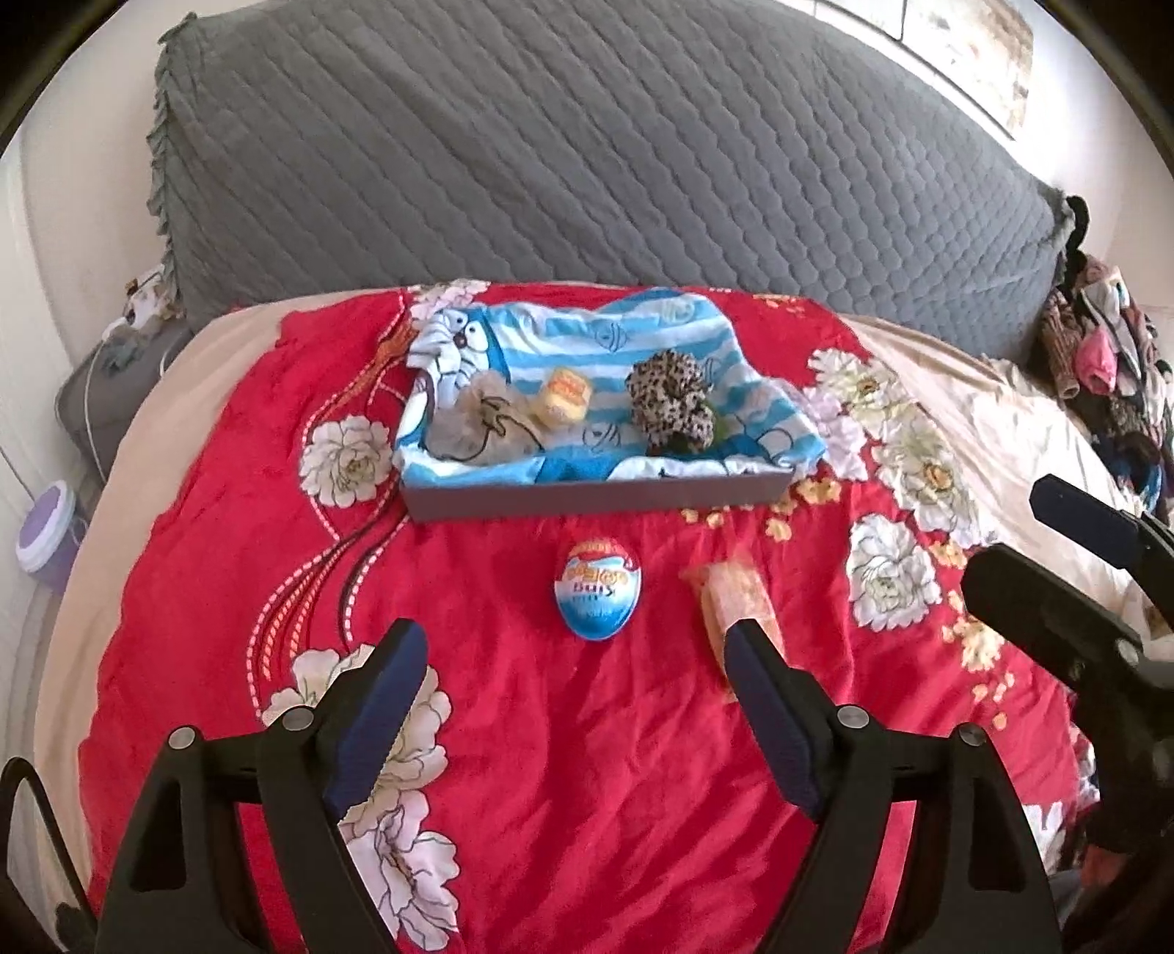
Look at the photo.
In millimetres, what is the displacement from the camera's optical center to the plastic toy egg? Use the axes x right, y down, z forward.

(10, 51, 261)

